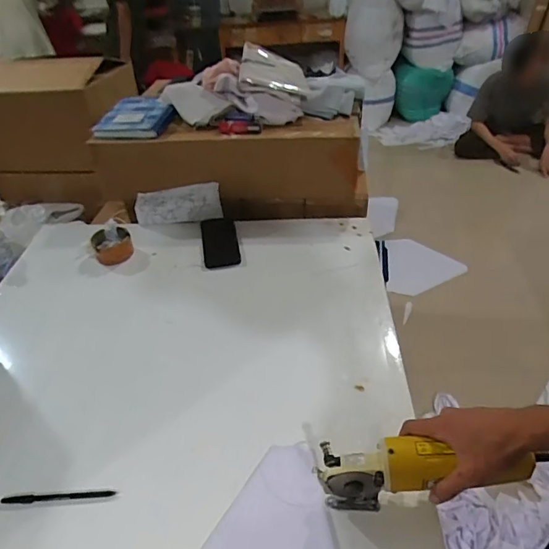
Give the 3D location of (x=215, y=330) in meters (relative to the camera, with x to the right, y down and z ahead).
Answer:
(-0.104, 0.098, 0.792)

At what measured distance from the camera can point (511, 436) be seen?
469mm

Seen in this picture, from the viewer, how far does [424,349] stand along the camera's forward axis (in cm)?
188.5

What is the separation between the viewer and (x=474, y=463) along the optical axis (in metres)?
0.478

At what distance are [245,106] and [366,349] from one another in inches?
26.16

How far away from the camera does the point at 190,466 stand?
2.026 feet

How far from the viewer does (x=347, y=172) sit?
1.018 metres

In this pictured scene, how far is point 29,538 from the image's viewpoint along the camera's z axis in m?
0.562

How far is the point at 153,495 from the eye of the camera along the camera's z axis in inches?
23.26

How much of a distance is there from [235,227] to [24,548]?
0.708m

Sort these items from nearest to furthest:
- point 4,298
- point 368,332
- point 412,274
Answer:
1. point 368,332
2. point 4,298
3. point 412,274

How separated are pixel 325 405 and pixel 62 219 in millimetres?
1185

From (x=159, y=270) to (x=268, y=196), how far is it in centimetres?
30.8

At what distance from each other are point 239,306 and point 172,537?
39.6 centimetres

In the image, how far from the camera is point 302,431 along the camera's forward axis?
0.649 meters

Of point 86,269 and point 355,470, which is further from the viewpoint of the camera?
point 86,269

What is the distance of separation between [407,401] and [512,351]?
1.483 meters

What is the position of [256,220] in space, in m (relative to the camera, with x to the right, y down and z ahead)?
(-0.042, -0.128, 1.071)

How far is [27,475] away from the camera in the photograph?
23.90 inches

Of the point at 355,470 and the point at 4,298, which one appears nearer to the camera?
the point at 355,470

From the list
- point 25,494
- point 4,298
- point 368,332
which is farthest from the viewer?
point 4,298

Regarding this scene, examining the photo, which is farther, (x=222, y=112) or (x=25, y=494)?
(x=222, y=112)

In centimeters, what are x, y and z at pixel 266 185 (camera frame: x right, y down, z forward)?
(-1.8, -20.6, 104.9)
